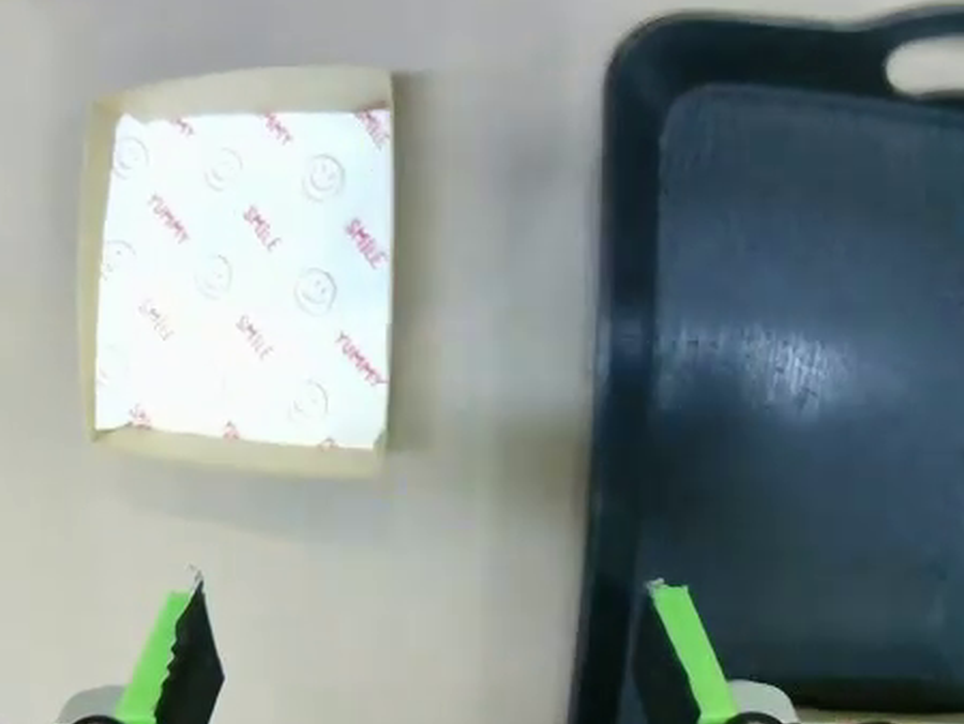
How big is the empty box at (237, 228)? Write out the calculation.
Actual size ≈ 15.2 cm
Edge pixels: (231, 465), (241, 71)
Size in pixels = √((241 − 231)² + (465 − 71)²) = 394 px
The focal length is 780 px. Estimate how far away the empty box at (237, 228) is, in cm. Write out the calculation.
Distance = focal length × actual size ÷ size in pixels = 780 × 15.2 ÷ 394 = 30.1 cm
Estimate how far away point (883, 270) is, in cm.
23.4
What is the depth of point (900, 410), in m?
0.237
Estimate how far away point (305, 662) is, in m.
0.319
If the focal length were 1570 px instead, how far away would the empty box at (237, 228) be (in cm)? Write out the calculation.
Distance = focal length × actual size ÷ size in pixels = 1570 × 15.2 ÷ 394 = 60.6 cm
